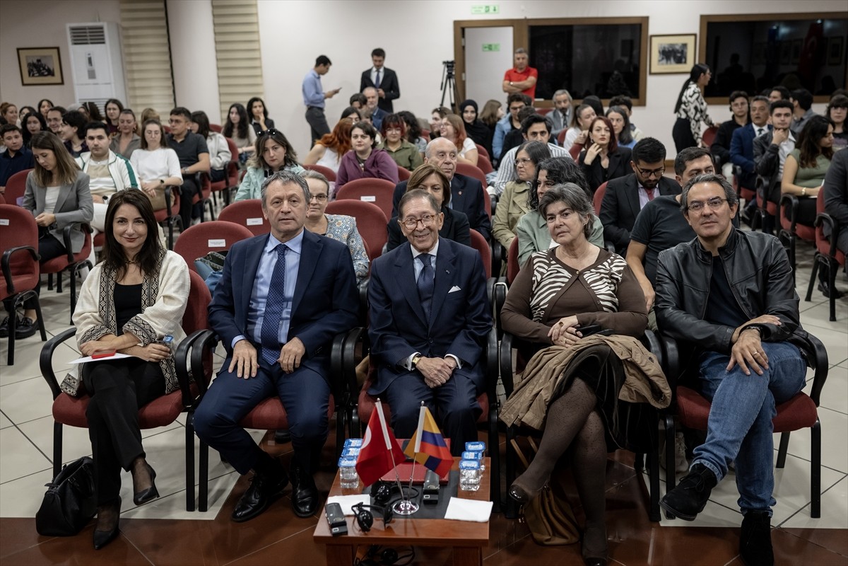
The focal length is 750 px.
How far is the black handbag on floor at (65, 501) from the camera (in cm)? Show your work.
Opposite edges: (71, 462), (71, 536)
Real size ≈ 29.1 cm
Size in the image = 536 - 462 = 74 px
Distance from the camera = focal length · real size / size in the image = 750 · 29.1 / 74 = 294.9 cm
